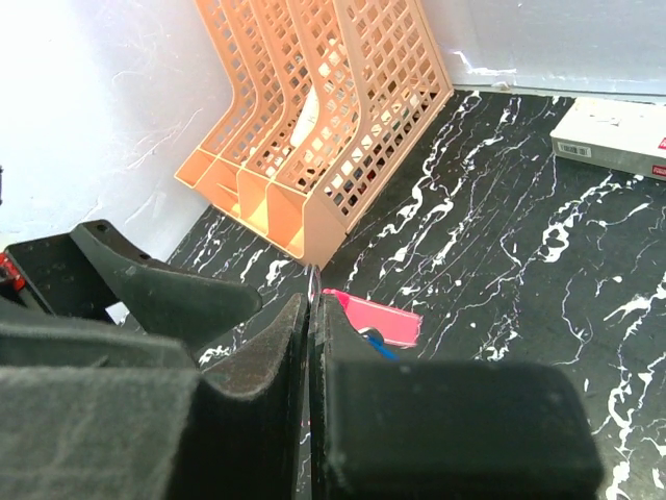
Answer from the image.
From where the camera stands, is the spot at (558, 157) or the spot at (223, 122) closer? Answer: The spot at (558, 157)
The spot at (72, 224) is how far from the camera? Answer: 64.6 centimeters
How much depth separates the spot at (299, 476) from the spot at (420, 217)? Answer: 8.6 centimeters
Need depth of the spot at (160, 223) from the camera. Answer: 73.5 centimeters
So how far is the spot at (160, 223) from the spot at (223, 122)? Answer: 21.3 centimeters
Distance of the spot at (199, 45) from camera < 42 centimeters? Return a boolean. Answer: False
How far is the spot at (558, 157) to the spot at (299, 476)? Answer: 42.3 centimeters
